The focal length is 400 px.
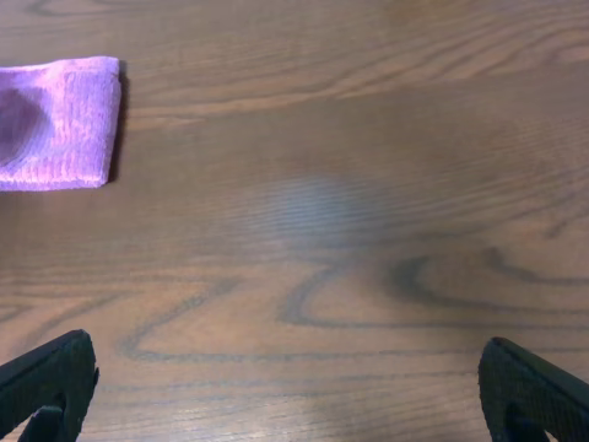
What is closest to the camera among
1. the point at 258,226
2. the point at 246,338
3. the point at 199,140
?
the point at 246,338

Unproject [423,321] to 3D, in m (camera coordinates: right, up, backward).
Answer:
(0.101, -0.078, -0.313)

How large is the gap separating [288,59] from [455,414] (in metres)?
0.373

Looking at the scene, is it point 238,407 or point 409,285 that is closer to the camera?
point 238,407

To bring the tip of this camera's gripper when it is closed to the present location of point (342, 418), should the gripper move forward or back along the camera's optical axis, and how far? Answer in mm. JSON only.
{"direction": "forward", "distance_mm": 195}

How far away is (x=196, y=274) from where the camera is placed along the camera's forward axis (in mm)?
347

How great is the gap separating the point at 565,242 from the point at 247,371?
275 millimetres

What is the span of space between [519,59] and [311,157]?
0.238 meters

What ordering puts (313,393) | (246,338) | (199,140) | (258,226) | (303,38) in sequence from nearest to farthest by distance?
1. (313,393)
2. (246,338)
3. (258,226)
4. (199,140)
5. (303,38)

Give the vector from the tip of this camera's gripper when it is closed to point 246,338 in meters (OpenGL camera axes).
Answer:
(-0.036, -0.060, -0.226)

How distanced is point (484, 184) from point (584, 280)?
0.106m

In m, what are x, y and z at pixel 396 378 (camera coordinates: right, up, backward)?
(0.076, -0.117, -0.298)

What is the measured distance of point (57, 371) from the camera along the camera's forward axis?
8.0cm

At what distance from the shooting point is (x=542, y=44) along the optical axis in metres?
0.411

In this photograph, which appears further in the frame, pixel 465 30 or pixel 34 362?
pixel 465 30

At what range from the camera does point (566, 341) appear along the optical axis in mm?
296

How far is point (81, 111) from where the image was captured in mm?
401

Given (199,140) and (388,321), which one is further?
(199,140)

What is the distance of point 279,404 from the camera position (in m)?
0.298

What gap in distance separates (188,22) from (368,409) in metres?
0.467

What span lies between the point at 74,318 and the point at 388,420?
0.273m

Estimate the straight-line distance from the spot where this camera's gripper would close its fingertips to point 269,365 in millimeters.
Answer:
230

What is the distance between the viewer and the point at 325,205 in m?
0.362

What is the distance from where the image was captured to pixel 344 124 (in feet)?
1.300

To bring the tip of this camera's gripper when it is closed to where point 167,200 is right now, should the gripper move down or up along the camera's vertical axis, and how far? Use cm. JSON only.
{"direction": "up", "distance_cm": 5.4}

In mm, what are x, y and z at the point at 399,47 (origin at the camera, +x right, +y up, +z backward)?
(113, 188, -431)

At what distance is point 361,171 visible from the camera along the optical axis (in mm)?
372
